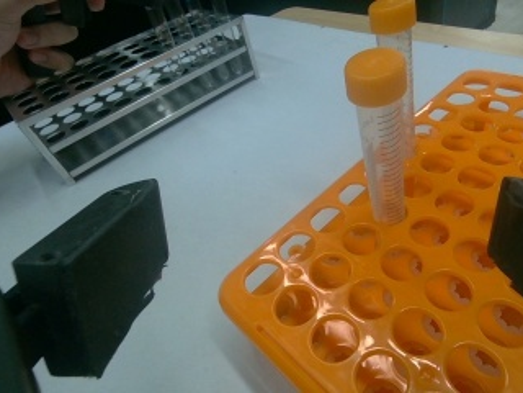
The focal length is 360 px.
(1) Distance between the orange rack @ column 379, row 308 and the orange-capped tube @ column 375, row 69 please
Measure in cm.
Solution: 9.5
(2) Longest visible extent of the metal rack @ column 89, row 110 (cm)?
Solution: 24.2
(3) Camera distance of the orange-capped tube @ column 375, row 69 (cm)?
Solution: 11.7
(4) Of the orange rack @ column 379, row 308 and the metal rack @ column 89, row 110, which is a longer way from the camera?
Solution: metal rack
